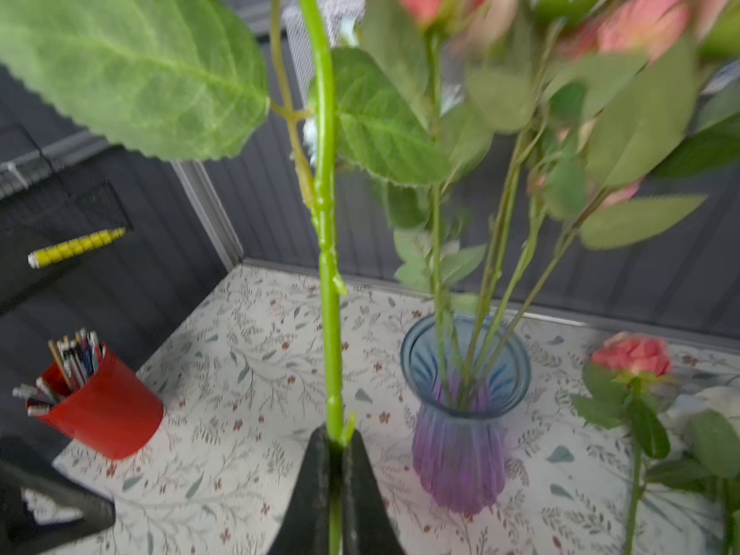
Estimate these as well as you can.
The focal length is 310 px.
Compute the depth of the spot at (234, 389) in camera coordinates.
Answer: approx. 0.533 m
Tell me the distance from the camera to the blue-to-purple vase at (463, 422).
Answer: approx. 0.238 m
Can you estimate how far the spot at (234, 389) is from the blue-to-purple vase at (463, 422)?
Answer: approx. 0.436 m
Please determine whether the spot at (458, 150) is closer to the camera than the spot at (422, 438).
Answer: yes
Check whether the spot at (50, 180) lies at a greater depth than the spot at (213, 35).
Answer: yes
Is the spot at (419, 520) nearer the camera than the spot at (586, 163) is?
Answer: no
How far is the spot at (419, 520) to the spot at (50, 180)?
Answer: approx. 0.718 m
